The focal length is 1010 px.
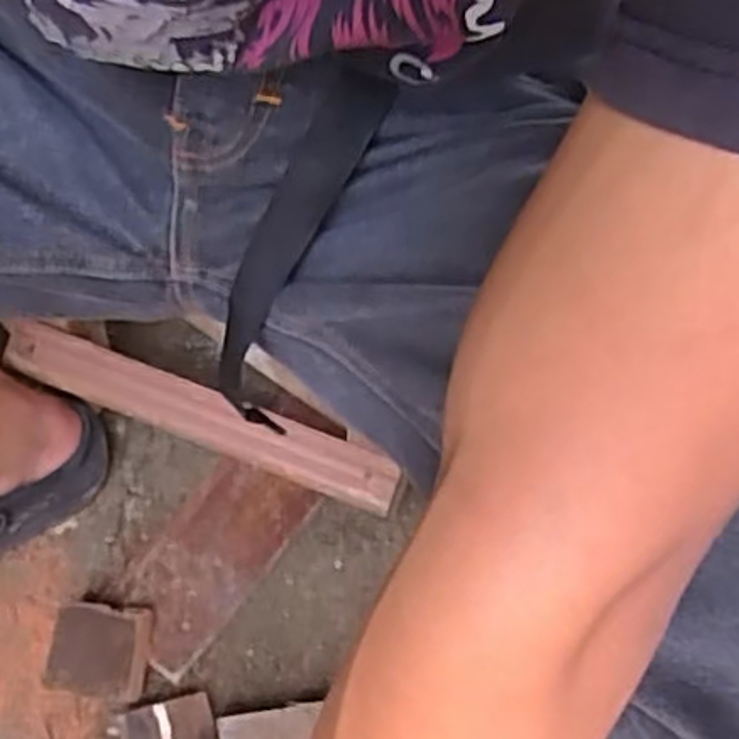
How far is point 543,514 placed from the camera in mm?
214

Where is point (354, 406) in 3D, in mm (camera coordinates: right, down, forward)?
(-7, 17, 464)

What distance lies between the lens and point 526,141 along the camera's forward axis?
1.399ft

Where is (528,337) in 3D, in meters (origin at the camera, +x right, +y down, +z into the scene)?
(0.034, -0.007, 0.219)

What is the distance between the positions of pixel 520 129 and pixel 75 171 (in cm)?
20.9

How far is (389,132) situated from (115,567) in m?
0.437

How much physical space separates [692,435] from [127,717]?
0.548 meters

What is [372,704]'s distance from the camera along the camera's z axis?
0.241 metres

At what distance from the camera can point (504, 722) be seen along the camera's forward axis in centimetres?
22.7

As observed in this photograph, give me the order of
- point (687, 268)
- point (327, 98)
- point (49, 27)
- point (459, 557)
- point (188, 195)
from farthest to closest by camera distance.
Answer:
point (188, 195), point (327, 98), point (49, 27), point (459, 557), point (687, 268)

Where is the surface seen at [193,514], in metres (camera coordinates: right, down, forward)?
(-0.130, 0.107, 0.747)

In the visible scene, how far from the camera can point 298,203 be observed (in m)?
0.440

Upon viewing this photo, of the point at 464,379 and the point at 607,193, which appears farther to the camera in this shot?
the point at 464,379

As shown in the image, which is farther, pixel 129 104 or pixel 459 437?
pixel 129 104

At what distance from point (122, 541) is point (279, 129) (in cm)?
42.5

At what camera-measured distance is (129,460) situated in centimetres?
78.3

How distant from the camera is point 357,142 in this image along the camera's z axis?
427 mm

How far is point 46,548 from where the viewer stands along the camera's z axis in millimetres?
739

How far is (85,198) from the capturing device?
1.584 feet

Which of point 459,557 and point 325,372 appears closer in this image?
point 459,557

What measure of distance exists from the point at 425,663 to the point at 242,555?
1.712 feet

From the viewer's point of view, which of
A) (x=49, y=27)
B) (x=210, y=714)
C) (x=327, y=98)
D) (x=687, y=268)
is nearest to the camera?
(x=687, y=268)
